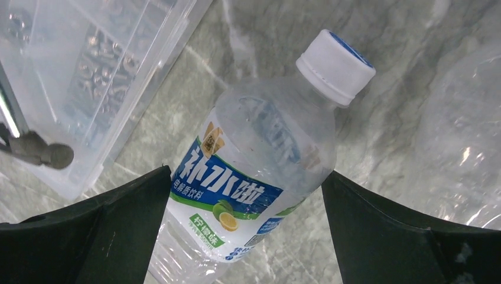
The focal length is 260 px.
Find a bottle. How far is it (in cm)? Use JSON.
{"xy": [260, 159], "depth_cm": 11.8}
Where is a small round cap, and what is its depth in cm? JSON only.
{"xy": [336, 69], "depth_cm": 10.4}
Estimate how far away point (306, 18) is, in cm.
14.0
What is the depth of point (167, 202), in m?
0.143
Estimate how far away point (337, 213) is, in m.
0.120
